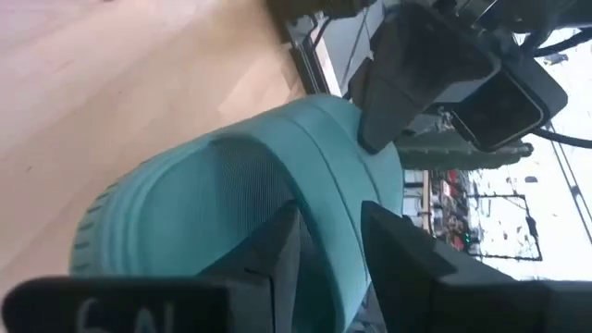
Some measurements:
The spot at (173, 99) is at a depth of 31.5 centimetres.
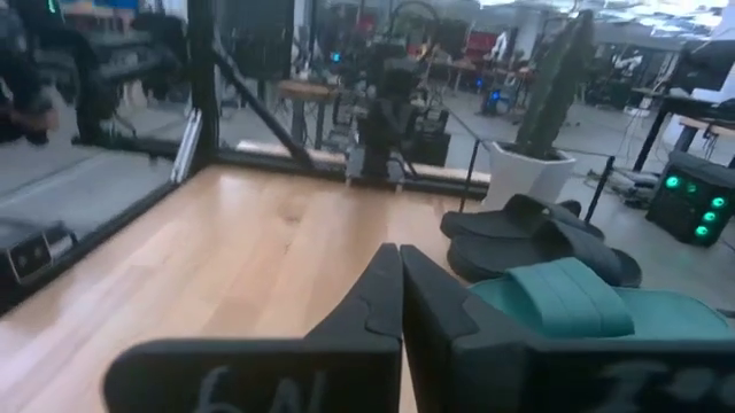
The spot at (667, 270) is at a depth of 238.4 centimetres.
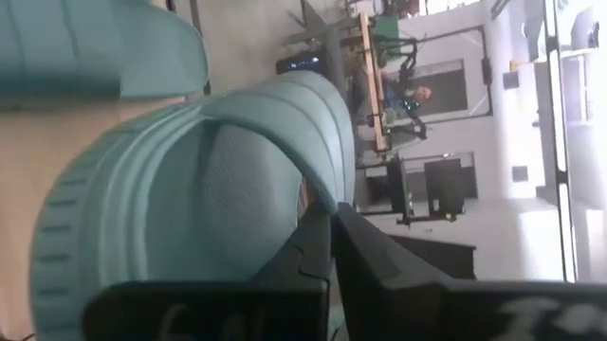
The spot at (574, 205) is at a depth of 321.5 centimetres.
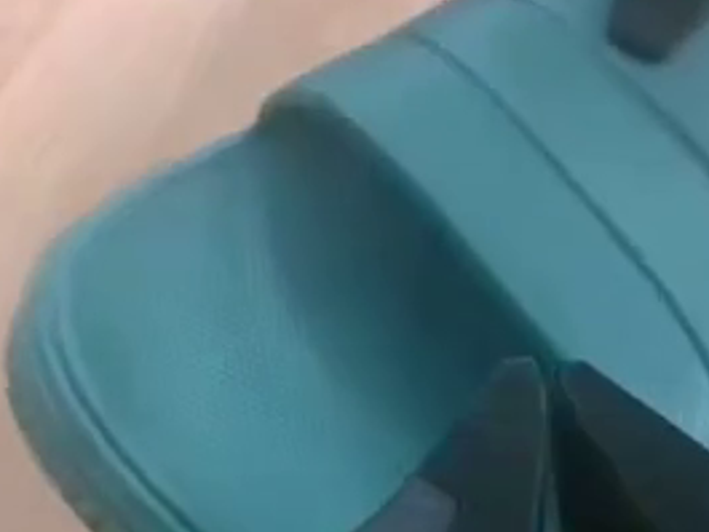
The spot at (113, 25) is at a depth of 30.3 centimetres.
